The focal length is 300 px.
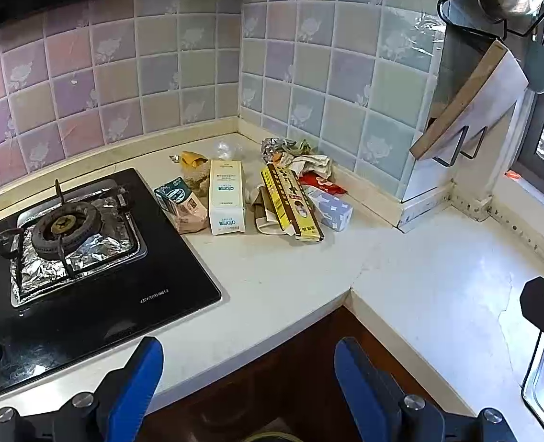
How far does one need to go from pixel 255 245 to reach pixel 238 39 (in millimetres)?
564

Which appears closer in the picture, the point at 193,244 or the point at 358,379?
the point at 358,379

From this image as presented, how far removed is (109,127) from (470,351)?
0.80 metres

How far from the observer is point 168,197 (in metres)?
0.46

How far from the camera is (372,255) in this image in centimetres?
43.7

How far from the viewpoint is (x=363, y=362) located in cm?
9.3

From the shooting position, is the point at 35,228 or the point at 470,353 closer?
the point at 470,353

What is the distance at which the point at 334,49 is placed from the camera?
1.591 ft

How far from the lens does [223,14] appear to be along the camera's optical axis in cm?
59.6

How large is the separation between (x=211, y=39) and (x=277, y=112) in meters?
0.25

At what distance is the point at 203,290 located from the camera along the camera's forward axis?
346mm

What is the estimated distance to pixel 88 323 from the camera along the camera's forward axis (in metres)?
0.28

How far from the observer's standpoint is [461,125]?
35.7 centimetres

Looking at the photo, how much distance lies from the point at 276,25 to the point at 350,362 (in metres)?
0.68

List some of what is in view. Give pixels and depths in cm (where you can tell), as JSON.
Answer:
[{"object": "small pink-green carton", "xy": [181, 203], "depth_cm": 45.7}, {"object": "red wrapper", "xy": [320, 181]}, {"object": "long yellow-brown box", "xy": [291, 203], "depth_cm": 44.2}, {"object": "pale blue tissue pack", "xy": [330, 209], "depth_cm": 46.8}, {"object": "white counter", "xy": [285, 277], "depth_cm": 38.4}, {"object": "gas hob", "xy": [73, 239], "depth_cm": 35.0}]

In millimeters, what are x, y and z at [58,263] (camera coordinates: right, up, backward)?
(-301, -50, -337)

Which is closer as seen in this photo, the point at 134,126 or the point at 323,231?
the point at 323,231

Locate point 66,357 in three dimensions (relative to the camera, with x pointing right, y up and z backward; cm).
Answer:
(-22.7, -14.3, -24.2)
